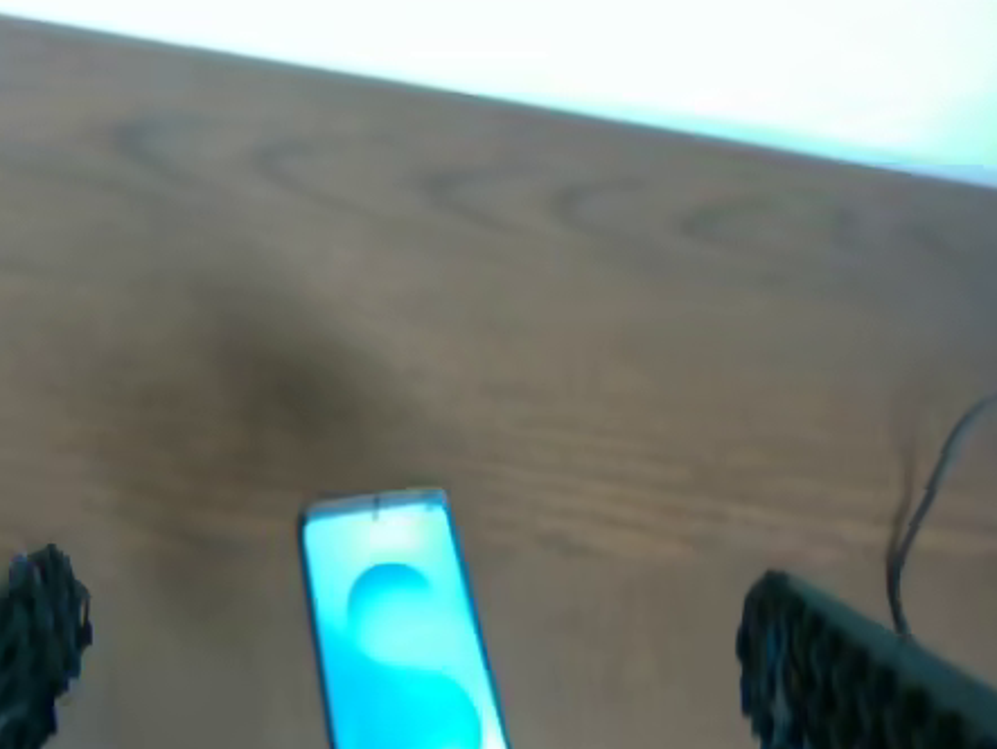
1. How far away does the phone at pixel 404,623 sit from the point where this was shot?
32.7 centimetres
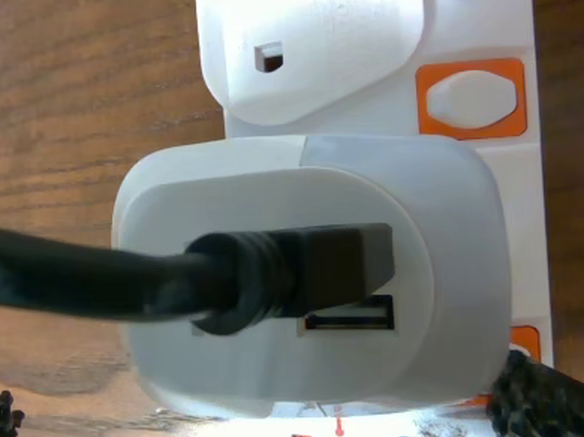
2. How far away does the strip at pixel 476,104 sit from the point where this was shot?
9.5 centimetres
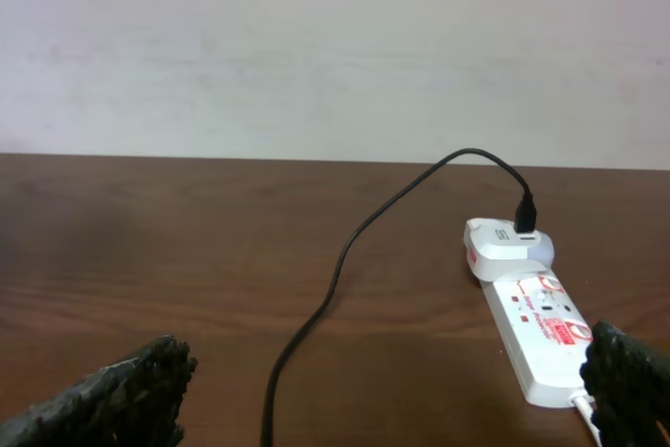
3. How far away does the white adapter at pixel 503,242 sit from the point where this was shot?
34.3 centimetres
